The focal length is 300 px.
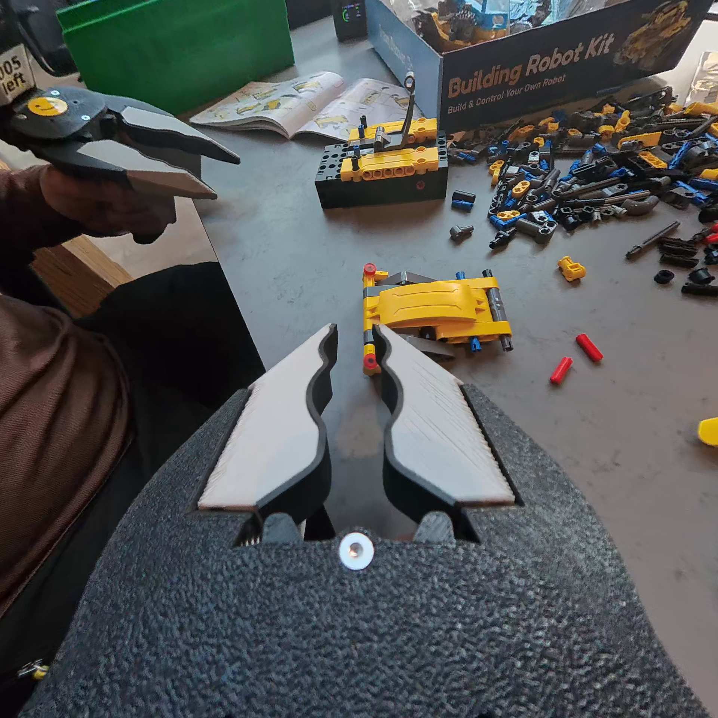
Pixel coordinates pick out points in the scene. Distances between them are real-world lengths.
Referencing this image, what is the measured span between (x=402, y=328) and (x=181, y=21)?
511 mm

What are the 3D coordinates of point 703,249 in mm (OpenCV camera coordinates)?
(206, -66, 181)

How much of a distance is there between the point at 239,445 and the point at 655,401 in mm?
182

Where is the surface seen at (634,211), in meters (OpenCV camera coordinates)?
(0.183, -0.098, 0.200)

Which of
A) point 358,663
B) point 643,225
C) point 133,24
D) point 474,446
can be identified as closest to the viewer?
point 358,663

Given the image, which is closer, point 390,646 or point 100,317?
point 390,646

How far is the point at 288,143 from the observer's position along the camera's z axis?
34.0 cm

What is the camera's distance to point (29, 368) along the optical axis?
9.05 inches

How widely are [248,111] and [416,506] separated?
47.8 centimetres

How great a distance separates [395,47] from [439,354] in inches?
15.67

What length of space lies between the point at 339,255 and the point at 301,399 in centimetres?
16.7

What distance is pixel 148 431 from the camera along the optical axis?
0.28 m

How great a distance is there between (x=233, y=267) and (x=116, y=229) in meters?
0.18

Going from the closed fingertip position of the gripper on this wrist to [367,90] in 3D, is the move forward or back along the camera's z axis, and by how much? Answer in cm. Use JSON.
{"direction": "forward", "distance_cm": 20.0}

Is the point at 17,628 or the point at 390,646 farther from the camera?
the point at 17,628

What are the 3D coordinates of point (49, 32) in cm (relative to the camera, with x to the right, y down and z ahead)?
(-209.1, -220.8, 203.8)

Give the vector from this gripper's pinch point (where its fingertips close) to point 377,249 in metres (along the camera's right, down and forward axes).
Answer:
(0.014, -0.069, 0.074)

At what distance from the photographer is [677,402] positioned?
14.0 cm

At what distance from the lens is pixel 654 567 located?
11.2cm

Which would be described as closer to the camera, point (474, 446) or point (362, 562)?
point (362, 562)

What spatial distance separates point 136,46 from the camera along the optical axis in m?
0.37

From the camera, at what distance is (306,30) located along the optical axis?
22.02 inches

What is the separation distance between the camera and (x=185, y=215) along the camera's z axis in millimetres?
1622

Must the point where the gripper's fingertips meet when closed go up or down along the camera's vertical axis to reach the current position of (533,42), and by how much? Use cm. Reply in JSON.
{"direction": "up", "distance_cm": 24.2}

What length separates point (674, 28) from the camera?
0.25 metres

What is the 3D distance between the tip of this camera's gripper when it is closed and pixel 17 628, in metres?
0.30

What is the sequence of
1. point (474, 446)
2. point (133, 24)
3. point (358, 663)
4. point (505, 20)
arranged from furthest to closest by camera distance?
point (133, 24), point (505, 20), point (474, 446), point (358, 663)
